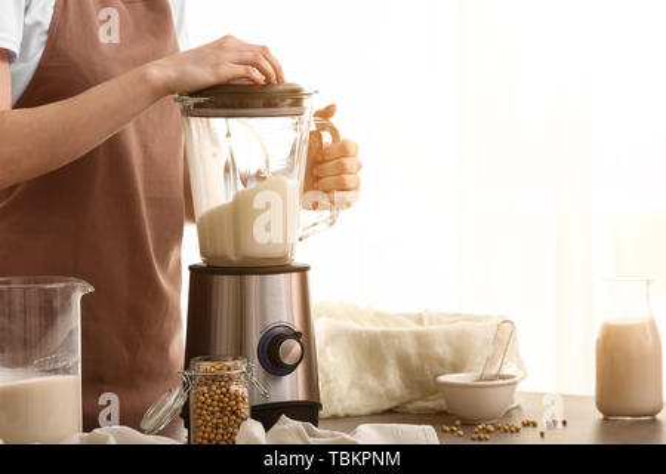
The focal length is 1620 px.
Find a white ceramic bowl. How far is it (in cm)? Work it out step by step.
Position in the image: (478, 396)
Edge pixels: (441, 391), (514, 399)
Size in the image = √((514 − 441)² + (399 − 391)²) = 73 px
Physical size ≈ 8.9 cm
Depth = focal length × physical size ÷ size in the image = 1620 × 8.9 ÷ 73 = 197.5 cm
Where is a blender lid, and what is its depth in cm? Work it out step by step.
Position in the image: (246, 101)
Edge pixels: (176, 101), (315, 92)
Size in the image = √((315 − 176)² + (101 − 92)²) = 139 px
Physical size ≈ 16.3 cm
Depth = focal length × physical size ÷ size in the image = 1620 × 16.3 ÷ 139 = 190.0 cm
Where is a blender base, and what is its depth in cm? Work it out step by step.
Position in the image: (259, 334)
Edge pixels: (216, 267), (317, 424)
Size in the image = √((317 − 216)² + (424 − 267)²) = 187 px
Physical size ≈ 21.5 cm
Depth = focal length × physical size ÷ size in the image = 1620 × 21.5 ÷ 187 = 186.3 cm
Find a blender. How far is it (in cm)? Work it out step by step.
Position in the image: (253, 239)
Edge pixels: (244, 82), (268, 425)
Size in the image = √((268 − 244)² + (425 − 82)²) = 344 px
Physical size ≈ 40.4 cm
Depth = focal length × physical size ÷ size in the image = 1620 × 40.4 ÷ 344 = 190.3 cm
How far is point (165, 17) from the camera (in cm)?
221.7
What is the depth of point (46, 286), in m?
1.778
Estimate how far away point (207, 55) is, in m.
1.861
